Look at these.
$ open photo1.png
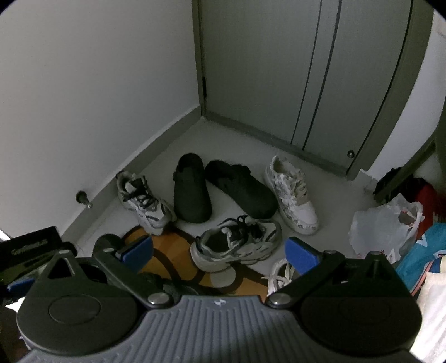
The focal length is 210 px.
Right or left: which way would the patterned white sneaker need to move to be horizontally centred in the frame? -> right
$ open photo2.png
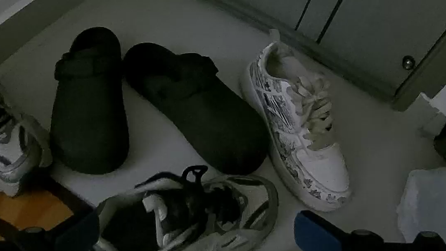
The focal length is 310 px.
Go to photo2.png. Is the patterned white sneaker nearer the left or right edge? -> right
